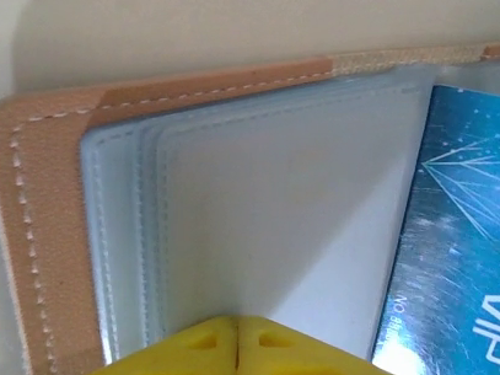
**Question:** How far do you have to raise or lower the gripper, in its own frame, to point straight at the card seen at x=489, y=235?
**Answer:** Up: 0.013 meters

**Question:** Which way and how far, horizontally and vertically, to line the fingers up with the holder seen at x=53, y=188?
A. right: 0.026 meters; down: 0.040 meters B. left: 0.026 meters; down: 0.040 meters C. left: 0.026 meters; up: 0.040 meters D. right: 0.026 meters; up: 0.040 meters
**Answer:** C.

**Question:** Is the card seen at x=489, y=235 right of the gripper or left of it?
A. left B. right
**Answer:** B.

